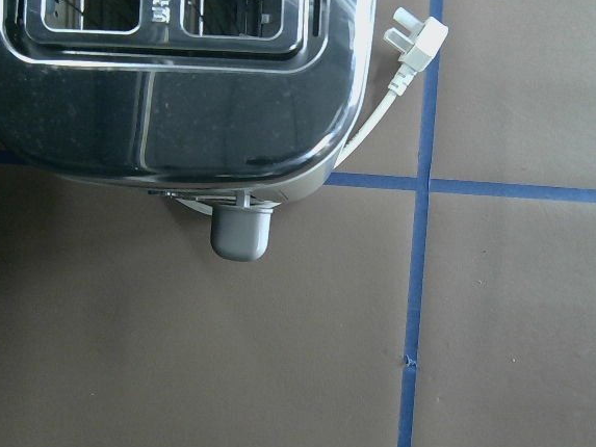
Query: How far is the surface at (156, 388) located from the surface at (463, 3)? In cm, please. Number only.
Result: 36.8
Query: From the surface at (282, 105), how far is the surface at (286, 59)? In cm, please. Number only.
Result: 1.7
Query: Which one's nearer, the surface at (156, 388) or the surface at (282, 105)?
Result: surface at (282, 105)
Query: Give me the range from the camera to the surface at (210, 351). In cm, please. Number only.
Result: 36.4
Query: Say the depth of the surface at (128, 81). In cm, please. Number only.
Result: 17.9
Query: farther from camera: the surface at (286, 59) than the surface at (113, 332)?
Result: no
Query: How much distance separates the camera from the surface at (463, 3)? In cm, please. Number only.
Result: 35.8
